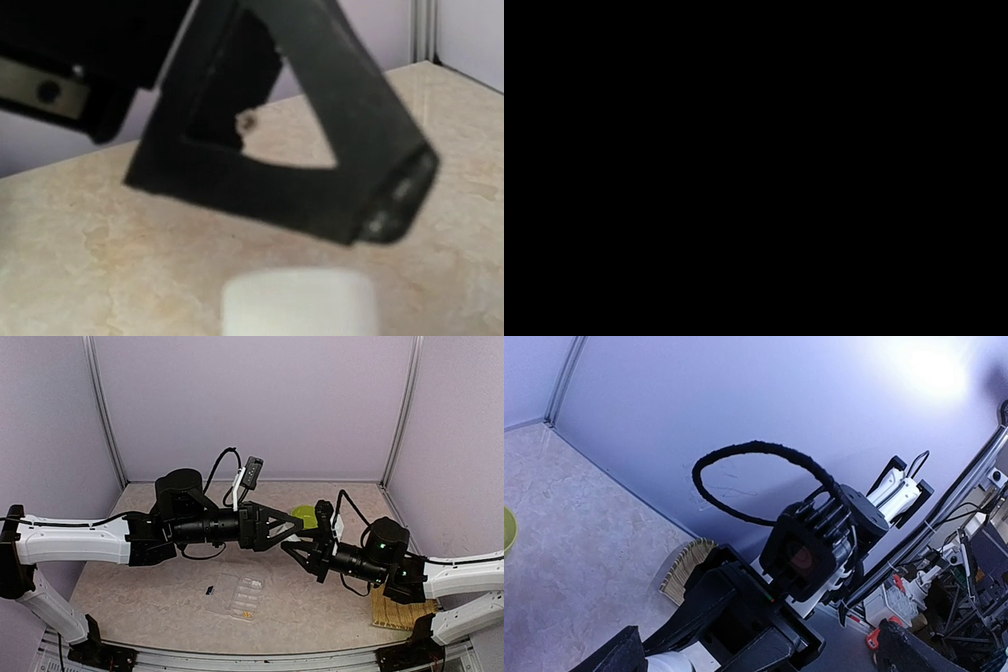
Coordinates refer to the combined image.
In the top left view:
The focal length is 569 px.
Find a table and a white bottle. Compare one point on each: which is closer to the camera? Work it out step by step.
Table: at (497, 191), depth: about 57.8 cm
White bottle: at (296, 319), depth: about 7.8 cm
Depths: 7.8 < 57.8
Closer to the camera: white bottle
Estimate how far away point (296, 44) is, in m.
0.098
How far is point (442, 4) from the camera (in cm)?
91.2
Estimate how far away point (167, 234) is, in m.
0.553
